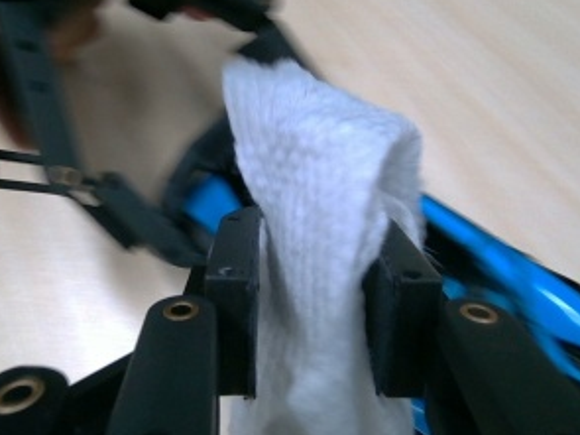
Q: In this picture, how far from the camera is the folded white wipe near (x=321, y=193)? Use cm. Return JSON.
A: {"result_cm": 8.5}
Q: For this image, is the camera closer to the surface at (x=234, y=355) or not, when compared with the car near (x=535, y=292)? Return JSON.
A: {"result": true}
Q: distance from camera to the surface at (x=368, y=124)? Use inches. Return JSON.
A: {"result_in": 3.5}
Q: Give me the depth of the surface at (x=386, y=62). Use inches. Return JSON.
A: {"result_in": 7.6}
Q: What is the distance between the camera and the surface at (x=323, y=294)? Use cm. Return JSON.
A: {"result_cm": 8.1}
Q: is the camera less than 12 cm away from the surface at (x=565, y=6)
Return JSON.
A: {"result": false}
